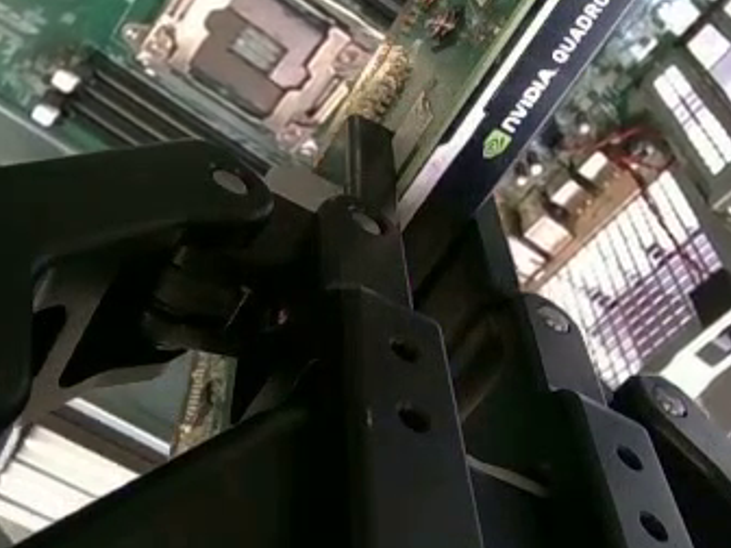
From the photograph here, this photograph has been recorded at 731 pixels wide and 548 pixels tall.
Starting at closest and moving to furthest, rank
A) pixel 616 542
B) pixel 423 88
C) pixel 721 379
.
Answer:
pixel 616 542 → pixel 423 88 → pixel 721 379

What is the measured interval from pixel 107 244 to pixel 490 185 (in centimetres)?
6.2

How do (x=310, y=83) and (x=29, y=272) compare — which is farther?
(x=310, y=83)

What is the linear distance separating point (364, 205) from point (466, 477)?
1.94 inches

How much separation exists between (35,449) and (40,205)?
233 mm

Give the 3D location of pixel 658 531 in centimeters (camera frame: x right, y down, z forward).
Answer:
(2.7, 2.4, 8.2)

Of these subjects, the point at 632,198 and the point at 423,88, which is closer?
the point at 423,88

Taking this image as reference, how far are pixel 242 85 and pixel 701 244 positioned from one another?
0.665 ft

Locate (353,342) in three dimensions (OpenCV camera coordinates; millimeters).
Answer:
(-1, 7, 88)

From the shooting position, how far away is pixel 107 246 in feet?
0.30

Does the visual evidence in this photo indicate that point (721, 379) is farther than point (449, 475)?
Yes

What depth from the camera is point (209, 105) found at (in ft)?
1.26

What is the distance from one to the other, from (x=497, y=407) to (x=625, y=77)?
0.30m

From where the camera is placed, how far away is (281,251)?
0.11m

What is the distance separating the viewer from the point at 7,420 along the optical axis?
6.8cm

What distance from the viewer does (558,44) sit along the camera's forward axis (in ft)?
0.39

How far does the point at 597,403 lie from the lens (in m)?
0.10

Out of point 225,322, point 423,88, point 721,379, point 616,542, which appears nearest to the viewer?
point 616,542

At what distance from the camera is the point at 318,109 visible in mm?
386

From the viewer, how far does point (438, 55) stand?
141 mm

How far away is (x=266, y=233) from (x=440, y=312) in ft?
0.11

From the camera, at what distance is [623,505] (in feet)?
0.27

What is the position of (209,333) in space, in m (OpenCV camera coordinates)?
(-0.020, 0.008, 0.112)
